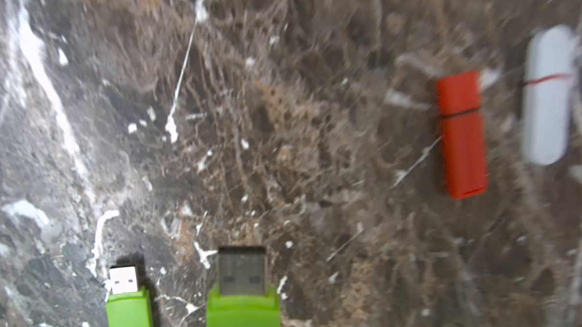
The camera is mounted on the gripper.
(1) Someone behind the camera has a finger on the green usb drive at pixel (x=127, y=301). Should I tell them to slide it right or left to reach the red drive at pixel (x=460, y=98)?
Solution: Right
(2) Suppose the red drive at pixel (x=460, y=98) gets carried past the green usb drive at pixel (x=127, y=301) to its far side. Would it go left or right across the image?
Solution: Left
